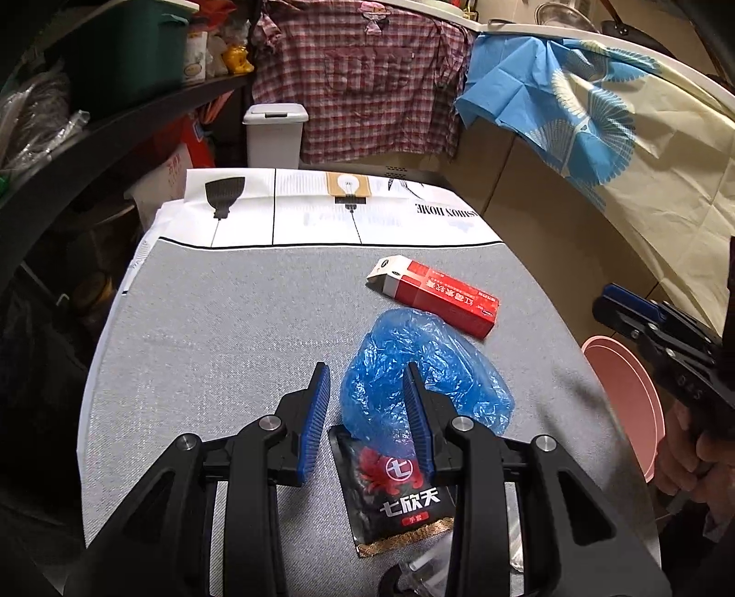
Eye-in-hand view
Which one is farther, camera-wise: the crumpled blue plastic bag located at (x=427, y=363) or the point at (x=342, y=164)?
[1] the point at (x=342, y=164)
[2] the crumpled blue plastic bag located at (x=427, y=363)
1
What's the straight distance from the grey table located at (x=221, y=331) over to the black snack sachet located at (x=400, y=496)?
[1] 3.7 cm
[2] 6.2 cm
[3] 17.4 cm
[4] 10.4 cm
3
For this image, is the camera closer to the black snack sachet located at (x=400, y=496) or not, when compared with the grey table located at (x=221, y=331)?
[1] No
[2] Yes
2
please estimate depth for the point at (x=494, y=198)
[1] 181.5 cm
[2] 84.1 cm
[3] 38.9 cm
2
does the point at (x=534, y=492) exceed 2 cm in distance from the camera
[1] No
[2] Yes
2
